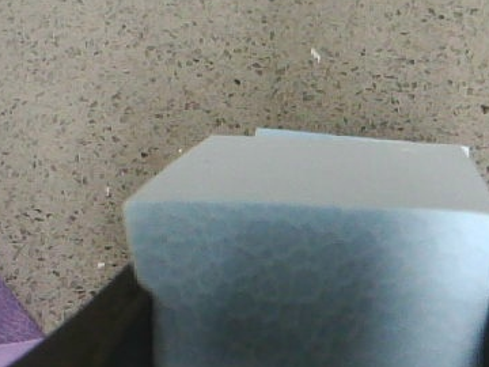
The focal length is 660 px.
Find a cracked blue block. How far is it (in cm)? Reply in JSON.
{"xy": [318, 271], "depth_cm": 9.8}
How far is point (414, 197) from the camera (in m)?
0.10
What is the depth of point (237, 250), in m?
0.10
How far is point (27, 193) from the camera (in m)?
0.27
